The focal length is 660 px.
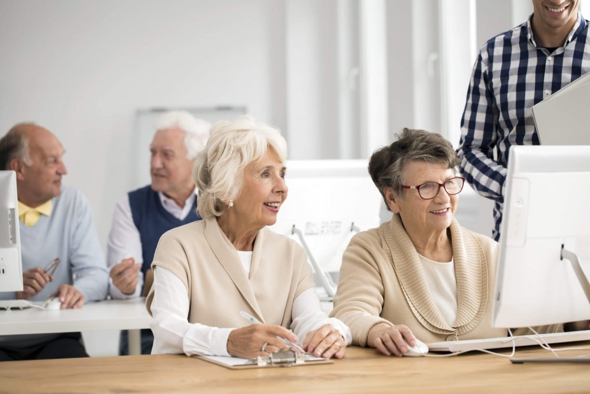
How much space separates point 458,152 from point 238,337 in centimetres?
136

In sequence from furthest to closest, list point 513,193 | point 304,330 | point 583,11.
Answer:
1. point 583,11
2. point 304,330
3. point 513,193

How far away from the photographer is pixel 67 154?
18.8 feet

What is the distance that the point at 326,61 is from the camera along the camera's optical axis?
6.05m

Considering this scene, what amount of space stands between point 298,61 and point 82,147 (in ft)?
6.79

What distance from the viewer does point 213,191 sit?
77.4 inches

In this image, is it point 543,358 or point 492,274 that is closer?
point 543,358

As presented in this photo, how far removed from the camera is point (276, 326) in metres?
1.52

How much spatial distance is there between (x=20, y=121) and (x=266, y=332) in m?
4.85

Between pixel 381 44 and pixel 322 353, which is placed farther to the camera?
pixel 381 44

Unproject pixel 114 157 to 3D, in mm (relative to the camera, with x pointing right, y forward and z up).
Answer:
(-1573, 5730, 347)

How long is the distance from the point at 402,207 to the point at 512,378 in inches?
31.1

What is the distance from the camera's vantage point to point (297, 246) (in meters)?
2.01

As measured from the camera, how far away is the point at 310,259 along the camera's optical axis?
270cm

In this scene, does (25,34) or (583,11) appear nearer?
(583,11)

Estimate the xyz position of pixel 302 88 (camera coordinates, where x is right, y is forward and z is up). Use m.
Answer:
(0.07, 6.00, 0.99)

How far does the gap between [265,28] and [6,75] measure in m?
2.32

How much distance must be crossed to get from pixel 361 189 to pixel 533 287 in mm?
1322

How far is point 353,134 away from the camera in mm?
5781

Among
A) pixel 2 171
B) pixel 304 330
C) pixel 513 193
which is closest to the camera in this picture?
pixel 513 193

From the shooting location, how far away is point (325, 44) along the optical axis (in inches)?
239

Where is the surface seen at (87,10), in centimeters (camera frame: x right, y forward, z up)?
(-185, 582, 165)

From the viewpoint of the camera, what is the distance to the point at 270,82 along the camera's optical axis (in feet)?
19.7
